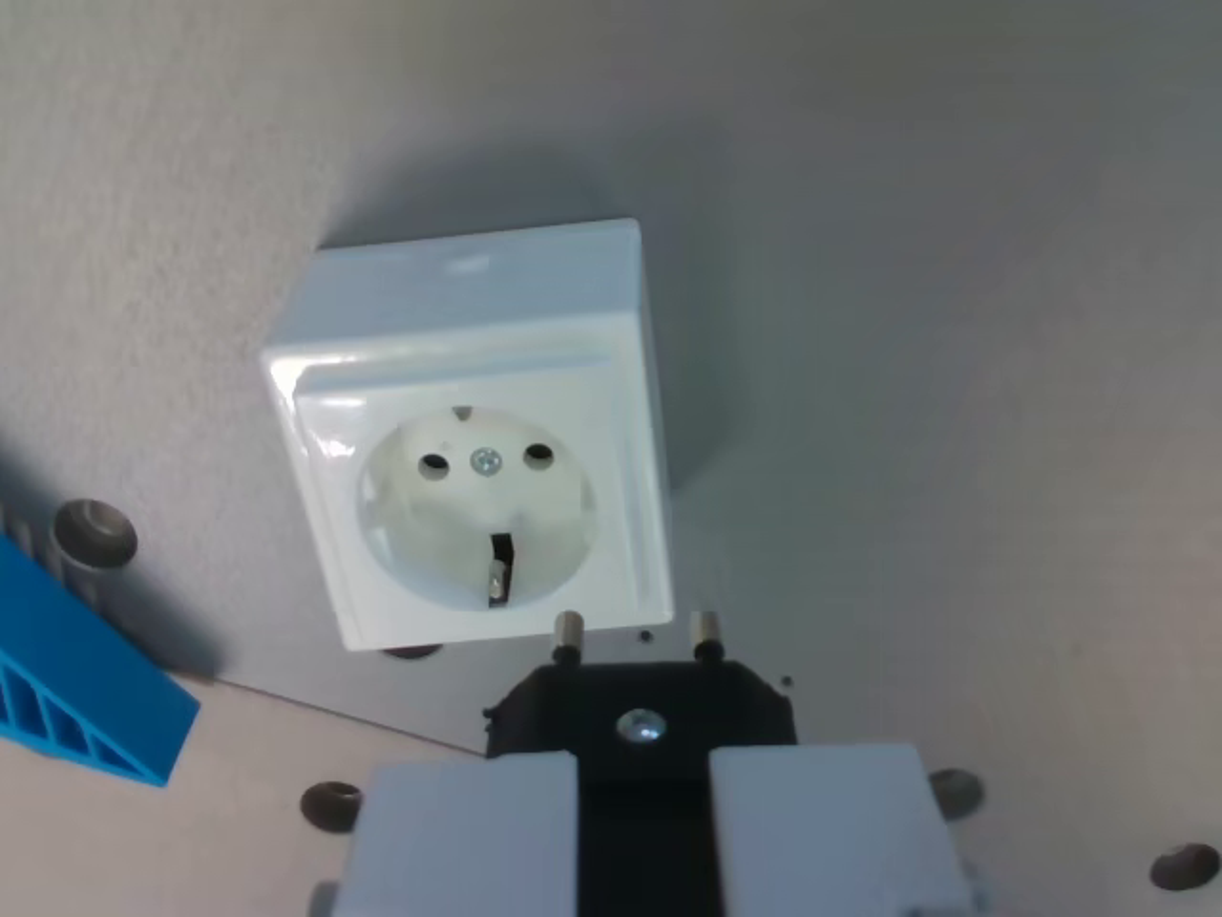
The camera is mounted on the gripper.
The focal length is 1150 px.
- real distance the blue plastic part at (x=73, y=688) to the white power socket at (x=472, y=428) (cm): 11.1
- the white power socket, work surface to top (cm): 5.1
